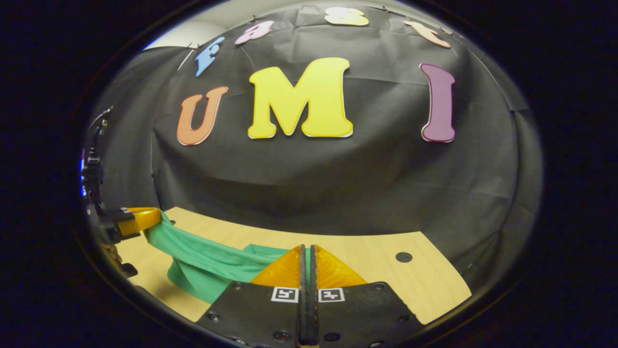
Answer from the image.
What's the distance to the spot at pixel x=351, y=249 from the camera position in m? A rough figure will do. Answer in a sentence.
Answer:
Looking through the camera, the spot at pixel x=351, y=249 is about 0.40 m away.
Which one is more distant from the lens: the spot at pixel x=410, y=150 or the spot at pixel x=191, y=175? Answer in a sentence.
Answer:
For the spot at pixel x=410, y=150 versus the spot at pixel x=191, y=175, the deeper object is the spot at pixel x=191, y=175.
Need the farther of the spot at pixel x=360, y=95 and the spot at pixel x=214, y=201 from the camera. Answer in a sentence.
Answer:
Depth comparison of the spot at pixel x=360, y=95 and the spot at pixel x=214, y=201: the farther is the spot at pixel x=214, y=201.
How far is the spot at pixel x=412, y=105 from me, looking through this camera in m? A rough figure will do. Answer in a sentence.
Answer:
The depth of the spot at pixel x=412, y=105 is 0.33 m.
What distance separates the spot at pixel x=223, y=107 from the camera in m? A rough figure will do. Answer in a sentence.
Answer:
The spot at pixel x=223, y=107 appears at a camera distance of 0.50 m.
